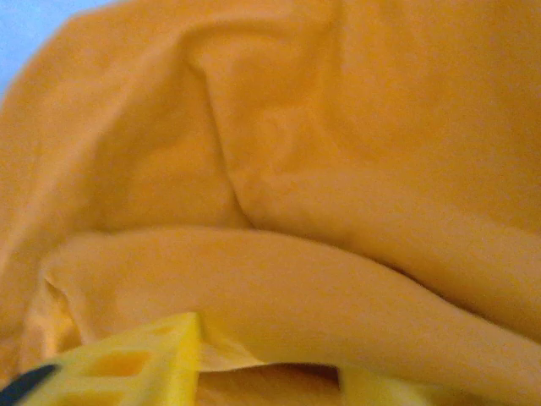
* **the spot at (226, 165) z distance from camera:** 16.3 centimeters
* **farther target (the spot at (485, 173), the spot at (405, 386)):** The spot at (485, 173)
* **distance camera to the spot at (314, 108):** 17.5 centimeters
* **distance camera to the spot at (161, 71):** 15.4 centimeters
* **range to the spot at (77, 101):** 16.1 centimeters
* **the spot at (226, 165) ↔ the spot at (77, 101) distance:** 7.9 centimeters
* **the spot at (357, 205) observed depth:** 14.5 centimeters
